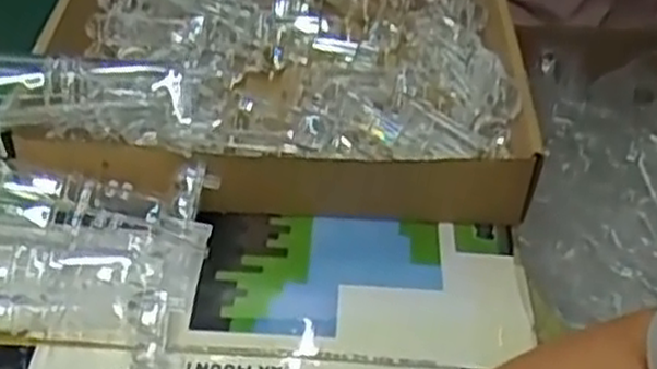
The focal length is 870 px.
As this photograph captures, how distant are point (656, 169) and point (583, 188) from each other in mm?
71

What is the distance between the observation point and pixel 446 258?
0.501 meters

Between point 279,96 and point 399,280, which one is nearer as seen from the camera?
point 399,280

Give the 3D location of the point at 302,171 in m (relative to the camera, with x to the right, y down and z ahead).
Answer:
(-0.015, -0.007, 0.491)

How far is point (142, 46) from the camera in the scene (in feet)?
1.965

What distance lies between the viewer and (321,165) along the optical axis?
1.597 feet

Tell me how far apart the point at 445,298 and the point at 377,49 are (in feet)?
0.726

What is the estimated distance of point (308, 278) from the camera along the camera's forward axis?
0.486 meters

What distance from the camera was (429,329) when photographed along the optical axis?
462 millimetres

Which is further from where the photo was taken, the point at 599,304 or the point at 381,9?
the point at 599,304

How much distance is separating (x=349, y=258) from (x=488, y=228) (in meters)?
0.086

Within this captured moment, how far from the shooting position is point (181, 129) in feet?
1.536

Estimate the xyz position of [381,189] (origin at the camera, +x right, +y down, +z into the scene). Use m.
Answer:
(0.030, 0.003, 0.502)

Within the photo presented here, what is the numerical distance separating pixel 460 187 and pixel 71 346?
0.747 feet

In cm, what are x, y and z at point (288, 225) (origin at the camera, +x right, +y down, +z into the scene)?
(-2.4, 2.4, 51.9)

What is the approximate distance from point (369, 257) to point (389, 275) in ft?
0.065

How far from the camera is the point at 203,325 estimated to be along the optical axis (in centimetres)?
46.1

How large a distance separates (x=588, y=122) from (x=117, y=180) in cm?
45.9

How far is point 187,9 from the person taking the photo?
0.640 metres

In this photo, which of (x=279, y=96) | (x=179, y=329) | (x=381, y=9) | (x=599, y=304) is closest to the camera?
(x=179, y=329)

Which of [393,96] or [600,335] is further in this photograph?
[393,96]

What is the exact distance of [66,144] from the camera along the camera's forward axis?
490 millimetres

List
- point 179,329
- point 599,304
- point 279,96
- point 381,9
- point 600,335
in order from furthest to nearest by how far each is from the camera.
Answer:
point 599,304 > point 381,9 > point 279,96 > point 179,329 > point 600,335
